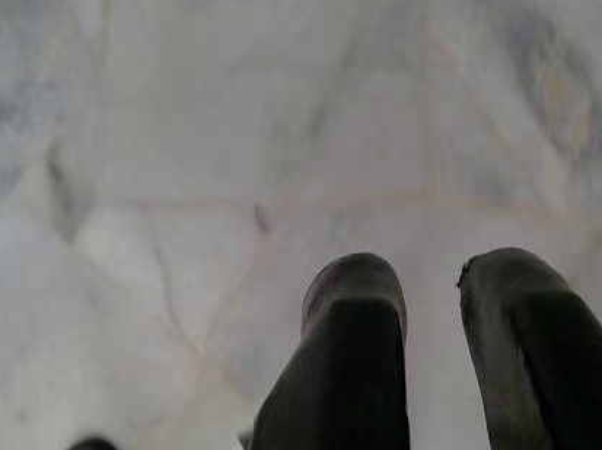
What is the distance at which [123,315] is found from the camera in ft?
2.135

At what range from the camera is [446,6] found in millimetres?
618

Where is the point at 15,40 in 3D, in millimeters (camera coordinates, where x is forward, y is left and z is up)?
(700, 331, 215)

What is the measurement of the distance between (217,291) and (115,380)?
14.8 centimetres

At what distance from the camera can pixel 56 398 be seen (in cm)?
65.5

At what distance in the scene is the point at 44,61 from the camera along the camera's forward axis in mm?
692

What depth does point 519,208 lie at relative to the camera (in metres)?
0.582

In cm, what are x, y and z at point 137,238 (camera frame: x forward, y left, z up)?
(65.5, 17.8, -1.5)

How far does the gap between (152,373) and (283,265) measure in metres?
0.184

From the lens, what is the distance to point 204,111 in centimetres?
65.5

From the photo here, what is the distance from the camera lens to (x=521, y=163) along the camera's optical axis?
0.586 meters

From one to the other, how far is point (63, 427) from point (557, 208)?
576mm

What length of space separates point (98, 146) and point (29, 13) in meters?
0.183

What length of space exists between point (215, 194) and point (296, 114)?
0.125 m

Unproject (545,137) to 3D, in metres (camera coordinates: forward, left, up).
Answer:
(0.584, -0.255, 0.091)

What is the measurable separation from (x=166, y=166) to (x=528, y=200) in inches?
15.38

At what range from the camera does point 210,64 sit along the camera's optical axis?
65.9 cm

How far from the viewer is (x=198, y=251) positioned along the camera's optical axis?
642 mm
